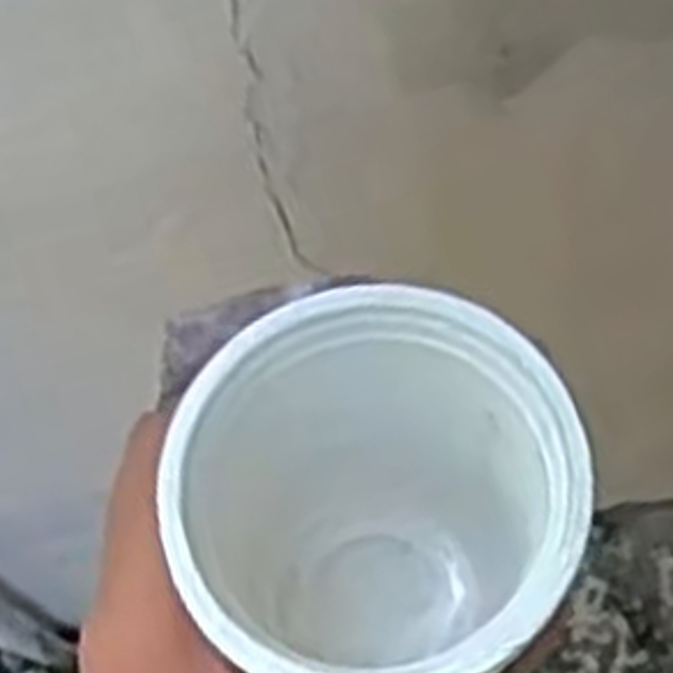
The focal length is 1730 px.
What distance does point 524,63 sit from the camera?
2.030 ft

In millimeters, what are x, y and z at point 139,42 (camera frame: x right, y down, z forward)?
(-60, -90, 533)

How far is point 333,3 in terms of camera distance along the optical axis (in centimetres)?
54.7

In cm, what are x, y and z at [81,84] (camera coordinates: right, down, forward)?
(-7.9, -7.9, 55.1)

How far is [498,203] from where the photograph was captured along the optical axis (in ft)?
4.653

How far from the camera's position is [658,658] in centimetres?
138.2

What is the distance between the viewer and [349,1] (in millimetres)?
549

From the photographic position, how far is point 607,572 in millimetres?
1391

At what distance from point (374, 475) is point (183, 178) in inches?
8.11

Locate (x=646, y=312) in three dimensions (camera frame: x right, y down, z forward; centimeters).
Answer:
(26.5, -2.0, 146.3)

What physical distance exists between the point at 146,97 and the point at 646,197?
3.036 feet

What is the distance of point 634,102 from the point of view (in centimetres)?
141.1

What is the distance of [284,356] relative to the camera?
379mm

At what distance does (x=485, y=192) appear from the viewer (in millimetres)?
1413

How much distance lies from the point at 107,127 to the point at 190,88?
0.036 m

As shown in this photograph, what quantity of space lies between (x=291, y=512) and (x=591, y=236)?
3.296 ft
